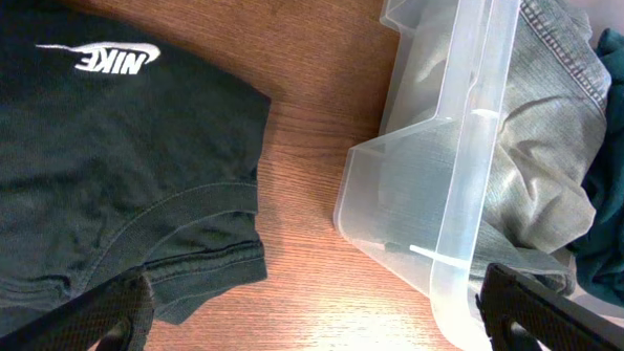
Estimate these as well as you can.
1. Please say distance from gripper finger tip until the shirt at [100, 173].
approximately 13.7 centimeters
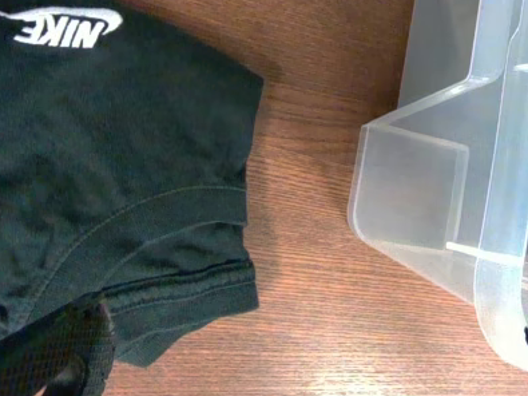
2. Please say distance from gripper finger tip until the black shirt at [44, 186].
approximately 13.0 centimeters
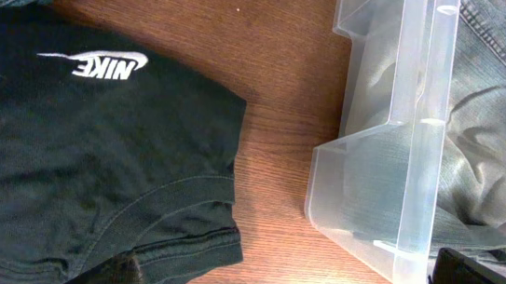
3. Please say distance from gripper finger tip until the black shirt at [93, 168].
approximately 13.7 centimeters
